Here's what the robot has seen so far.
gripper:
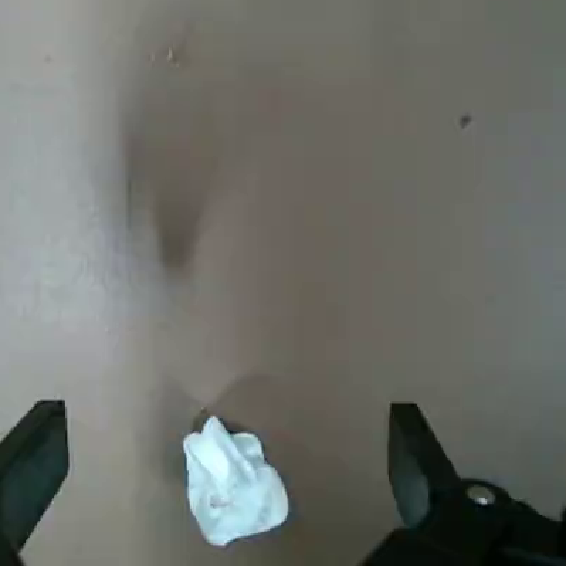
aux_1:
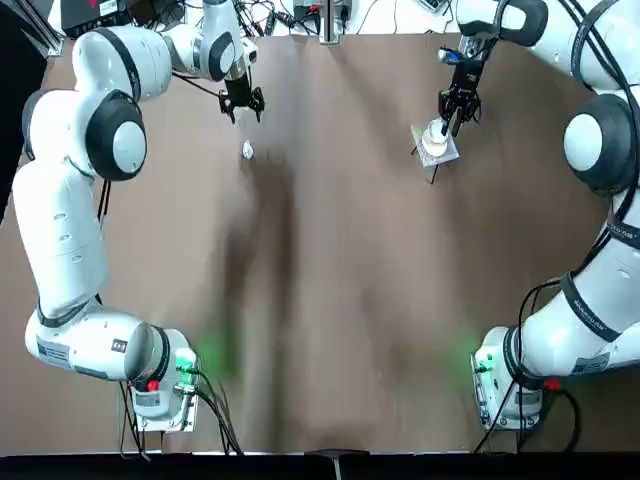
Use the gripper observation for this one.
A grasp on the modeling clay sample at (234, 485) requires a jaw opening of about 0.033 m.
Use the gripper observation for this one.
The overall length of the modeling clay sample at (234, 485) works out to 0.048 m.
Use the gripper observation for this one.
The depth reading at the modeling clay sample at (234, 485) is 0.207 m.
